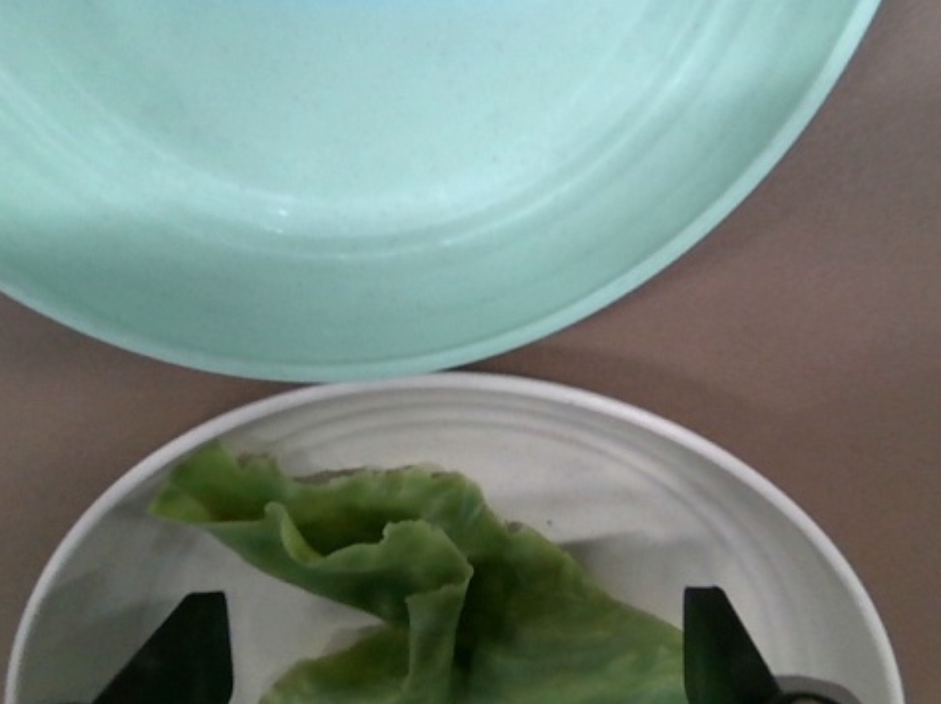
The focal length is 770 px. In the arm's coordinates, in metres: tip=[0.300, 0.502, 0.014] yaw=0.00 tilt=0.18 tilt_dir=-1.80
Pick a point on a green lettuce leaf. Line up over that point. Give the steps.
Green lettuce leaf: at (508, 679)
Going straight down, the gripper lands at: (459, 599)
Gap right in the picture ≈ 0.010 m
Gap up in the picture ≈ -0.017 m
Picture right, in the arm's axes = (cos(yaw), sin(yaw)) = (cos(0.00), sin(0.00)) = (1.000, 0.000)
Picture up, in the arm's axes = (-sin(yaw), cos(yaw)) = (0.000, 1.000)
Move = gap right × picture right + gap up × picture up = 0.010 × (1.000, 0.000) + (-0.017) × (0.000, 1.000) = (0.010, -0.017) m
Goal = tip + move = (0.300, 0.502) + (0.010, -0.017) = (0.310, 0.485) m
Distance to move = √(0.010² + (-0.017)²) = 0.01972 m
Lined up before moving (within 0.02 m)? 0.01972 < 0.02, so yes
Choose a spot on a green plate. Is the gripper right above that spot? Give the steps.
Green plate: at (295, 108)
Going straight down, the gripper lands at: (459, 599)
Gap right in the picture ≈ -0.029 m
Gap up in the picture ≈ 0.101 m
Picture right, in the arm's axes = (cos(yaw), sin(yaw)) = (cos(0.00), sin(0.00)) = (1.000, 0.000)
Picture up, in the arm's axes = (-sin(yaw), cos(yaw)) = (0.000, 1.000)
Move = gap right × picture right + gap up × picture up = -0.029 × (1.000, 0.000) + 0.101 × (0.000, 1.000) = (-0.029, 0.101) m
Goal = tip + move = (0.300, 0.502) + (-0.029, 0.101) = (0.271, 0.603) m
Distance to move = √((-0.029)² + 0.101²) = 0.105 m
Lined up (within 0.02 m)? 0.105 ≥ 0.02, so no
